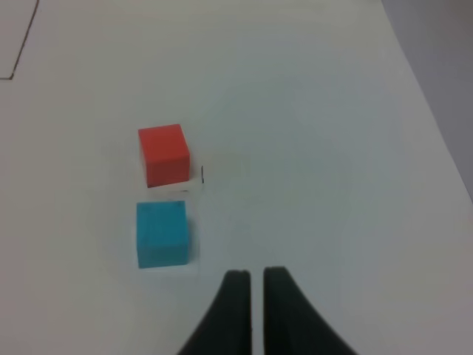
Tell me how much farther the gripper must advance to line up with the cube at pixel (x=161, y=222). Answer in centimetres. Round it. 22 centimeters
What is the lateral distance, with direction, from the gripper tips to the cube at pixel (x=161, y=222)? Answer in centimetres. Round it. Left 6 centimeters
